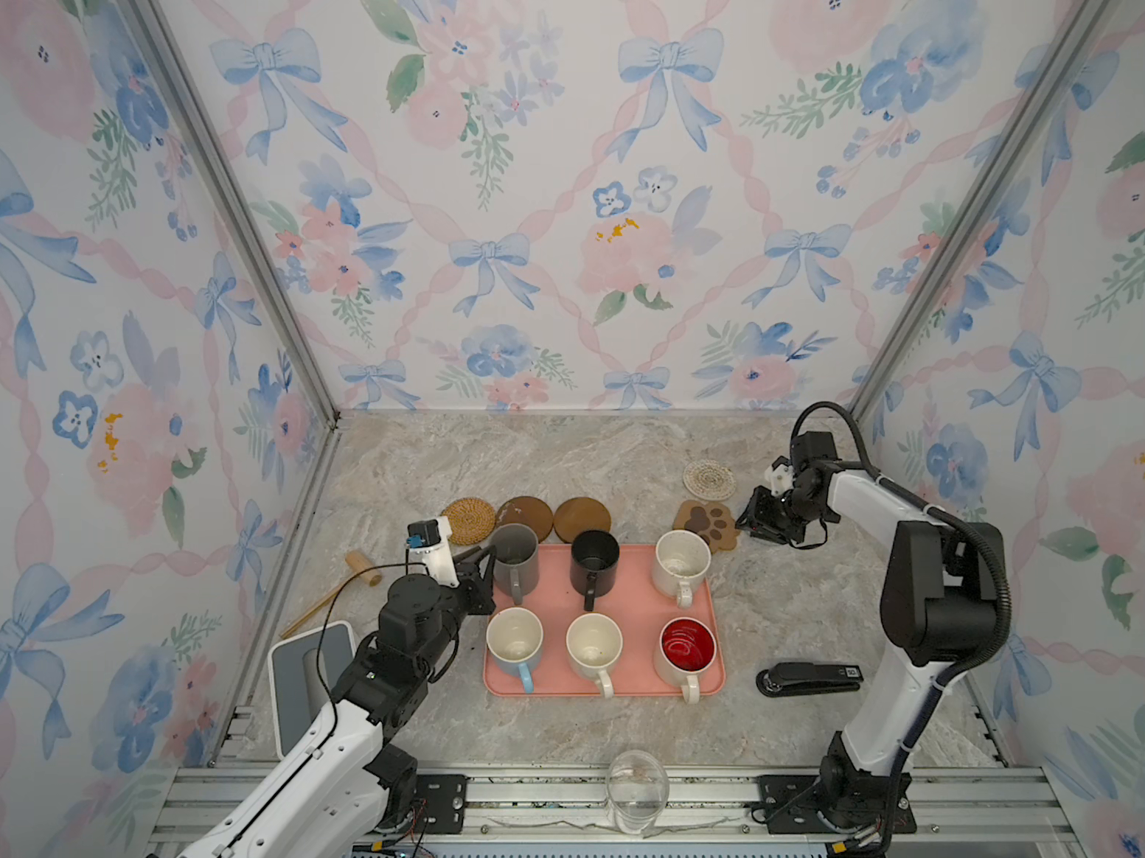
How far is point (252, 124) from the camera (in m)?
0.81
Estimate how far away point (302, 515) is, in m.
1.11
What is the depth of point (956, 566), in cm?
57.0
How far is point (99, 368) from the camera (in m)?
0.63
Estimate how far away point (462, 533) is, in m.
1.03
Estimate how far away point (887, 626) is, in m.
0.57
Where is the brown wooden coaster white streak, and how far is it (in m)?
(526, 511), 1.058 m
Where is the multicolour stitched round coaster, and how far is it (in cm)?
(710, 479), 111.0 cm
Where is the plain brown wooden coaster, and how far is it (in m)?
(571, 517), 1.050 m
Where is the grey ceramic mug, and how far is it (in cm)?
(515, 550), 88.1 cm
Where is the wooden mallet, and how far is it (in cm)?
(356, 563), 97.7 cm
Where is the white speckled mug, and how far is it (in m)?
(683, 557), 0.950 m
